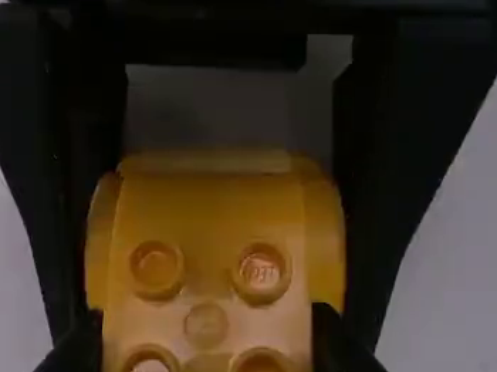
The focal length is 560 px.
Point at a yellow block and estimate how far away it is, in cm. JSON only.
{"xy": [213, 249], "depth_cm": 8.9}
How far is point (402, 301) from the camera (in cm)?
13.7
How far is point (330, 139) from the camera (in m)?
0.158
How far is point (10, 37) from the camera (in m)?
0.098
